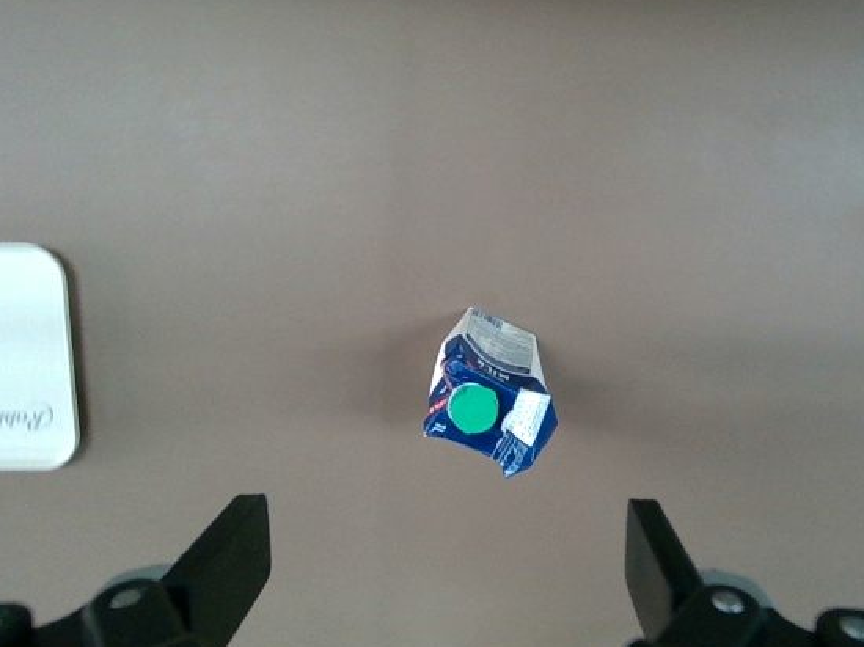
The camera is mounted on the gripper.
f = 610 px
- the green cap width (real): 3 centimetres
